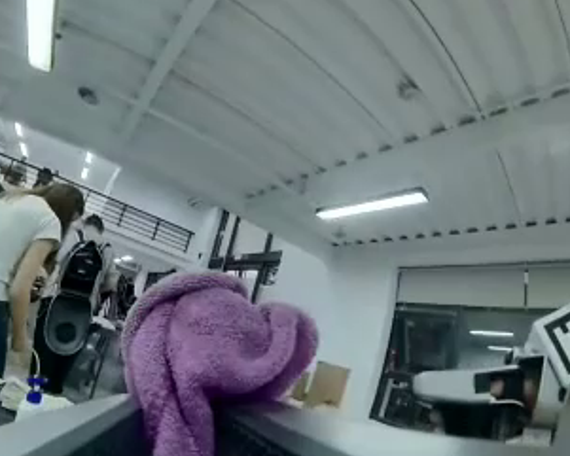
> Compared with the spot at pixel (x=358, y=27), is the spot at pixel (x=319, y=309) farther from the camera? Reply YES or NO.
YES
> Compared with the spot at pixel (x=108, y=40), is the spot at pixel (x=258, y=137) farther from the camera? Reply YES or NO.
YES
> Compared with the spot at pixel (x=328, y=192), is the spot at pixel (x=195, y=106) farther from the camera? Reply YES or NO.
NO
> How far off is the spot at pixel (x=319, y=309) from the spot at pixel (x=258, y=137)? Tell me briefly.
approx 10.3ft
> Give an estimate of the distance between the spot at pixel (x=108, y=40) and the spot at pixel (x=195, y=106). Tell me briefly.
Estimated: 3.0ft.
> From this vantage point, how far off is the spot at pixel (x=408, y=226)? Tell me briefly.
13.0ft or so.
